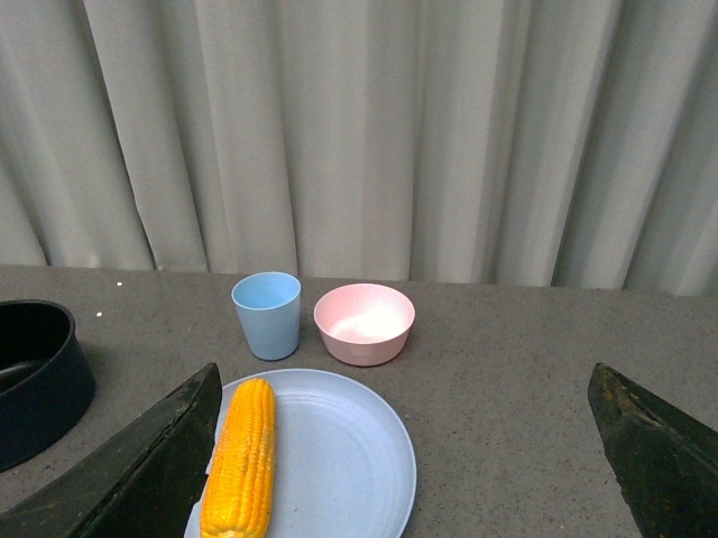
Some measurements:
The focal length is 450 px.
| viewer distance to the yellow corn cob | 32 cm |
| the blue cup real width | 7 cm |
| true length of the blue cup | 10 cm |
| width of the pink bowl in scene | 11 cm |
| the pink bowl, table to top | 4 cm |
